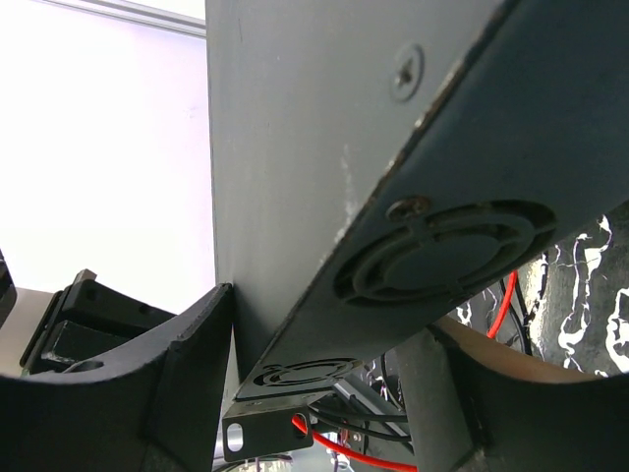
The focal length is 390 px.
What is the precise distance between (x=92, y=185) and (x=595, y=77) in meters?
0.929

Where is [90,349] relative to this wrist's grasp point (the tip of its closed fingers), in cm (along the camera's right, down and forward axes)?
(-12.5, 4.2, 6.4)

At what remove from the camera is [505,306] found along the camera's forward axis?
15.26 inches

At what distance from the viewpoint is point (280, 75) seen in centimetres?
8.4

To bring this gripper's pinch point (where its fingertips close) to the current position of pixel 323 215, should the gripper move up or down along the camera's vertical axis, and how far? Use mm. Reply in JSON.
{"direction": "up", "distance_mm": 23}

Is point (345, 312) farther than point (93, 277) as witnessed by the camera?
No

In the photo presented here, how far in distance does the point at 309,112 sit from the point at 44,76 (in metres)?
0.935

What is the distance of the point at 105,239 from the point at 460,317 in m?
0.735

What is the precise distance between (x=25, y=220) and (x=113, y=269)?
7.49 inches

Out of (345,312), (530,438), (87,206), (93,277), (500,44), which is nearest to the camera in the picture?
(500,44)

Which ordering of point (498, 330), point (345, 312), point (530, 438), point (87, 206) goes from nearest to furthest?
1. point (530, 438)
2. point (345, 312)
3. point (498, 330)
4. point (87, 206)

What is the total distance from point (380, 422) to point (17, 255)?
0.770 meters

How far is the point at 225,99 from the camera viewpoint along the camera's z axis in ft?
0.584

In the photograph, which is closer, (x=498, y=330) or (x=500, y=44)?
(x=500, y=44)

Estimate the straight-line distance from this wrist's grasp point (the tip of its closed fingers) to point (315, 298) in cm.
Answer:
8.2

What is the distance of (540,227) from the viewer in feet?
0.191

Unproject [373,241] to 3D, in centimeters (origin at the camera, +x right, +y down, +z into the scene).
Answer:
(0.8, 0.0, 5.4)

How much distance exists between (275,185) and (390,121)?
0.048 metres

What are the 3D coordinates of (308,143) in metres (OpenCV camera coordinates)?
(-0.002, -0.016, 0.065)

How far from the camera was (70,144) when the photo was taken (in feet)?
2.578

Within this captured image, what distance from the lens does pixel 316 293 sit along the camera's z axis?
0.066m

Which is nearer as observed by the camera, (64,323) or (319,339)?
(319,339)

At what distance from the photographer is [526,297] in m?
0.377

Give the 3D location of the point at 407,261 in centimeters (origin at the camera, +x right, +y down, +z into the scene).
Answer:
(1.4, 0.3, 6.1)

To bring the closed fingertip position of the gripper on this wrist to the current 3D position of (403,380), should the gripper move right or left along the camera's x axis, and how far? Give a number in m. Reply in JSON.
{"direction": "right", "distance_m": 0.030}

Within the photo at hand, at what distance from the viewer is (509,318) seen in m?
0.394

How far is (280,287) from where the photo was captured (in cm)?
8.0
